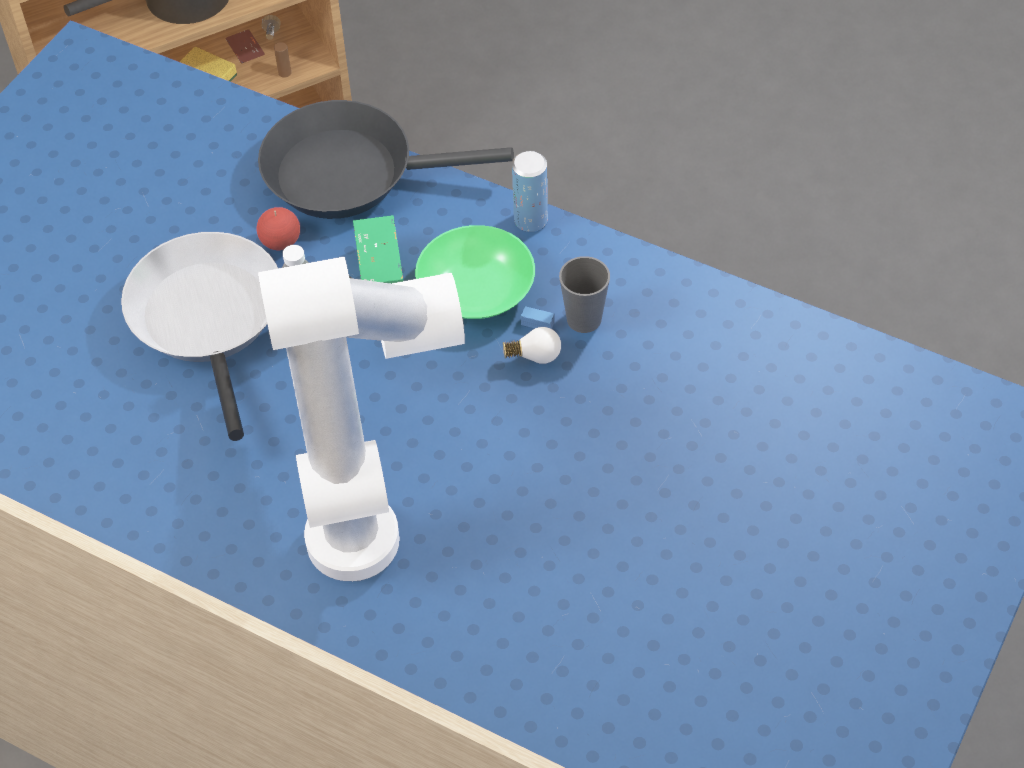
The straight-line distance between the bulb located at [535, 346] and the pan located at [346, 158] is 0.52 metres.
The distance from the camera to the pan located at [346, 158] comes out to 2.96 metres.
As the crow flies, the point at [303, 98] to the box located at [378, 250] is 1.34 metres.
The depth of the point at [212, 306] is 2.79 metres.
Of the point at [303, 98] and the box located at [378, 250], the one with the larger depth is the point at [303, 98].
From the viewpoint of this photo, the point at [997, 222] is 4.06 metres away.
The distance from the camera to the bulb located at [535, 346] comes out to 2.68 metres.
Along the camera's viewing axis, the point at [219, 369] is 2.66 metres out.
